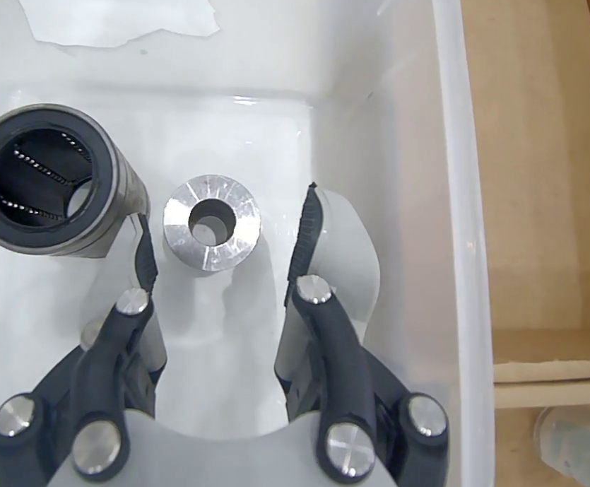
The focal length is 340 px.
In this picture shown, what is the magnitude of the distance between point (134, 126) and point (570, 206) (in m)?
0.28

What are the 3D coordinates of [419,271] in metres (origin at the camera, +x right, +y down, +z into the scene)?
(0.039, 0.009, 0.116)

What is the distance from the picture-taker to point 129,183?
4.69 inches

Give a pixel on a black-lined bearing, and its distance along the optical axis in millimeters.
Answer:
[49, 189], 134 millimeters

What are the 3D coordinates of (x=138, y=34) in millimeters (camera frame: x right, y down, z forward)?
(-68, -91, 130)

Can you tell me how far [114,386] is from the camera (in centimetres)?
6.5

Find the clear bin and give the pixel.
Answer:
(437, 138)

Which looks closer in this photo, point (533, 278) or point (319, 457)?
point (319, 457)

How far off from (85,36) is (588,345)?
0.28 meters

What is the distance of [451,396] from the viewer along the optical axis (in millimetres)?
104

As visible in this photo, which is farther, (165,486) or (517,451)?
(517,451)

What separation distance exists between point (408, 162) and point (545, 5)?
235 mm

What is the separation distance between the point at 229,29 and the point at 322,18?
0.04 m

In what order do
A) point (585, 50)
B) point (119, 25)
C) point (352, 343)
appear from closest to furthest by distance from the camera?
point (352, 343) → point (119, 25) → point (585, 50)

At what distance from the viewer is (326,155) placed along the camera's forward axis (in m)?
0.19

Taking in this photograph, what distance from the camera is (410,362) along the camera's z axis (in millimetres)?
121

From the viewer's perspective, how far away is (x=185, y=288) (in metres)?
0.17

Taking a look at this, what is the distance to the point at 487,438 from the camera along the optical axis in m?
0.10

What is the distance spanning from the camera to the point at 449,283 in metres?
0.10
